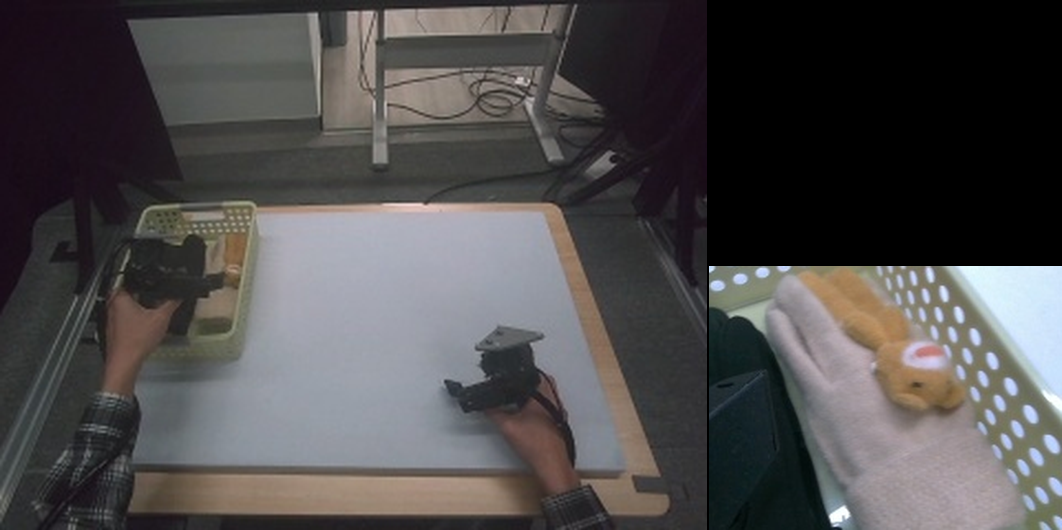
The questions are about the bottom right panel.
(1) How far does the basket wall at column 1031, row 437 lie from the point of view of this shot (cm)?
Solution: Roughly 15.2 centimeters.
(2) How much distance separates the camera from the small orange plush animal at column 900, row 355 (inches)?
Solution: About 6.9 inches.
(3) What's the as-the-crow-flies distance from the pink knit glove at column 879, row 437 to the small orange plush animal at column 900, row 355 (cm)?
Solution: ~4.1 centimeters
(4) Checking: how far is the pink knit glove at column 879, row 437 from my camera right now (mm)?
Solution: Around 173 millimeters.
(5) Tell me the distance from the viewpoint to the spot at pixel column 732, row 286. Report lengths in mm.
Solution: Around 248 millimeters.
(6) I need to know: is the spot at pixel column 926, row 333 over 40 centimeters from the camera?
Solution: No.
